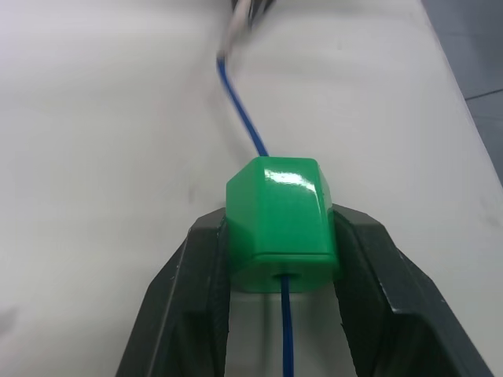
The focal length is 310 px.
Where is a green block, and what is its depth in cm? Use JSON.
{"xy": [280, 216], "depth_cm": 7.9}
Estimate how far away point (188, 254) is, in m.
0.068
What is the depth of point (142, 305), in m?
0.063
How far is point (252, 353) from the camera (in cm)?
9.1
